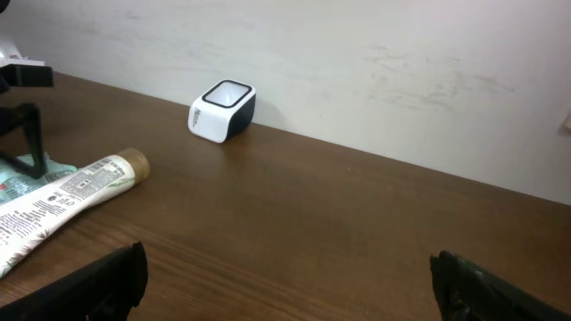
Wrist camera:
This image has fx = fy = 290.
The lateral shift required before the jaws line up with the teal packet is 29.9 cm to the left.
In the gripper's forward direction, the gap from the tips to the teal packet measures 20.9 cm.
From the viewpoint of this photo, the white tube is 27.5 cm away.
